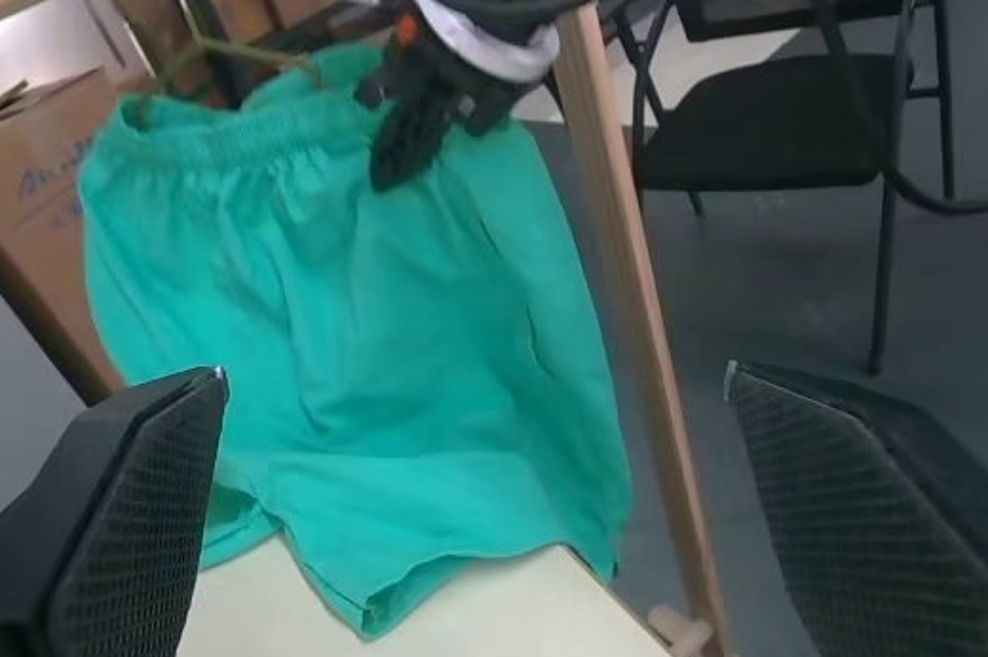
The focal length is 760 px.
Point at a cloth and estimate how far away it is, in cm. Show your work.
Location: (405, 337)
Edges: (283, 77), (418, 603)
Apparent size = sqrt((418 - 283)^2 + (603 - 77)^2) = 543 px
True size: about 27.1 cm
Distance from the camera = focal length * true size / apparent size = 760 * 27.1 / 543 = 37.9 cm
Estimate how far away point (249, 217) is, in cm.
41.2
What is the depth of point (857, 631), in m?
0.078
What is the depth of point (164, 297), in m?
0.428
